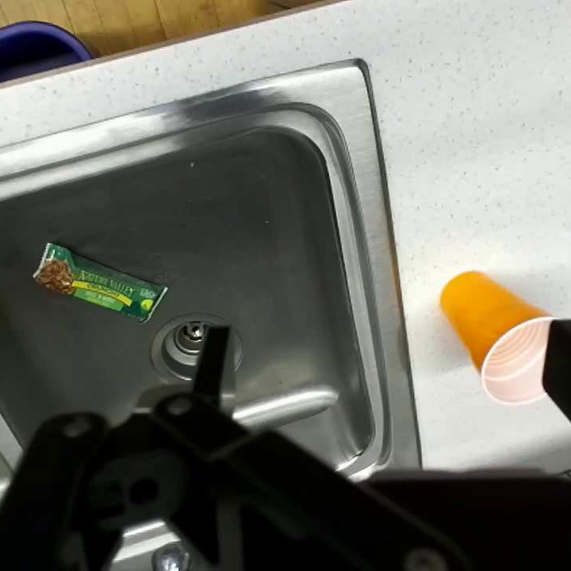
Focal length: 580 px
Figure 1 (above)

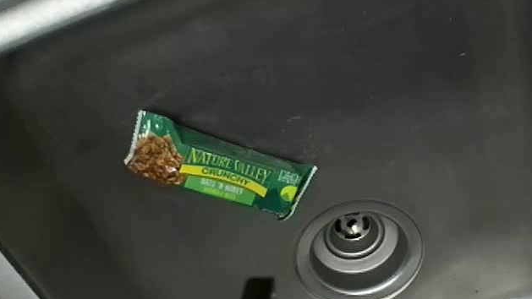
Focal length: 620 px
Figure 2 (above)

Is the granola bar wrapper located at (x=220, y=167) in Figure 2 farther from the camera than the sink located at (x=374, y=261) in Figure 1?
No
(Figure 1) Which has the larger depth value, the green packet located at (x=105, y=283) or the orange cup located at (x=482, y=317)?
The green packet
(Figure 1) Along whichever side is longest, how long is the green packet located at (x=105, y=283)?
13.4 cm
